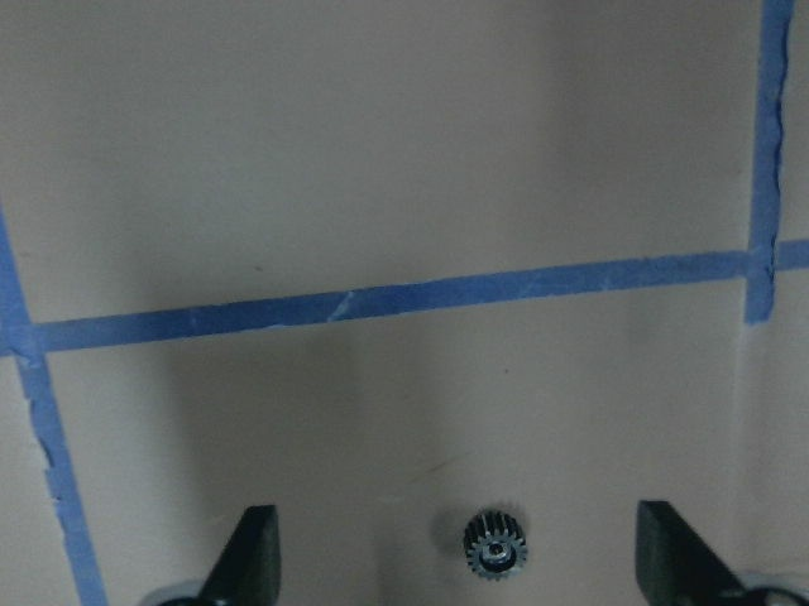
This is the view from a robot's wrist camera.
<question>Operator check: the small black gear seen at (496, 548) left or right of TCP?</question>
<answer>right</answer>
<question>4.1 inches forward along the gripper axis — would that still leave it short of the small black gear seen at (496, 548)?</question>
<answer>No.</answer>
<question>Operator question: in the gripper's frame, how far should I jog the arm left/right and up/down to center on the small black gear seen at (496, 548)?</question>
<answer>0.8 inches right, 1.4 inches down.</answer>
